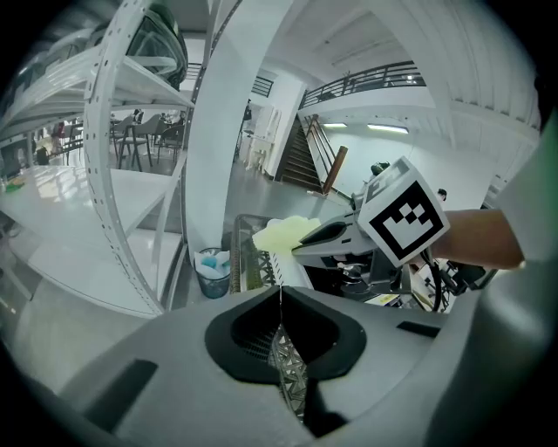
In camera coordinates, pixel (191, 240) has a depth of 74.0 cm.
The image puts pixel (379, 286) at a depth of 13.1 cm.
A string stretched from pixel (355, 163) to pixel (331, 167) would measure 123.6 cm.
